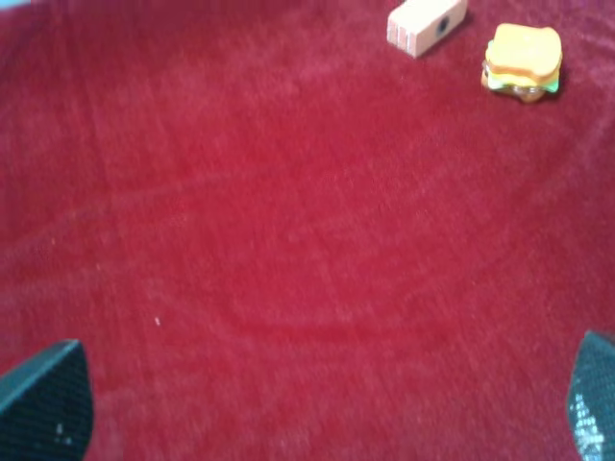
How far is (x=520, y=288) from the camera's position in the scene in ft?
1.285

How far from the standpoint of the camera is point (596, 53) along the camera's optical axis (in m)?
0.488

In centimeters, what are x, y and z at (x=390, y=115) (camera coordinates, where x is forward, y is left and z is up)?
(47.3, -6.8, 9.0)

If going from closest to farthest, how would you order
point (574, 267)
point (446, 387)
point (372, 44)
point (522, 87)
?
point (446, 387)
point (574, 267)
point (522, 87)
point (372, 44)

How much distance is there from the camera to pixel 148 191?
0.456 m

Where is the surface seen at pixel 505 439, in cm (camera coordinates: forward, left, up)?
(34.7, -11.7, -12.5)

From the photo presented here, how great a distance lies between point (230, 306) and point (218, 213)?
76 mm

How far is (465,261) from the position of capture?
0.405 m

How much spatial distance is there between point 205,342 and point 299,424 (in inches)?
3.27

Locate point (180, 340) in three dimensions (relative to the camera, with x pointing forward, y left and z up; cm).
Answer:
(39.5, 8.5, -7.7)

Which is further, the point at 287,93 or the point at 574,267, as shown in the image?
the point at 287,93

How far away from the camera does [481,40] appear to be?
1.658 ft

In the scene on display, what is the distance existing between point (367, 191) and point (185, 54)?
21.8cm

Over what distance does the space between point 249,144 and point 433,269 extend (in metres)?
0.177

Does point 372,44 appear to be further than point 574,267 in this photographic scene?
Yes

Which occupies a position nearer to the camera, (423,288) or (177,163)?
(423,288)

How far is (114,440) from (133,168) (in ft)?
0.678

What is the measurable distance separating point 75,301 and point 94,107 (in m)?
0.179

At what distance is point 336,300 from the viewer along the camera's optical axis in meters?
0.399

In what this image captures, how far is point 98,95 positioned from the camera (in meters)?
0.509

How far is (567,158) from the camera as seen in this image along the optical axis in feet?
1.441

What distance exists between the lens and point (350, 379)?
14.65 inches

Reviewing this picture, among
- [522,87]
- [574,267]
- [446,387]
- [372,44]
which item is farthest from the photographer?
[372,44]
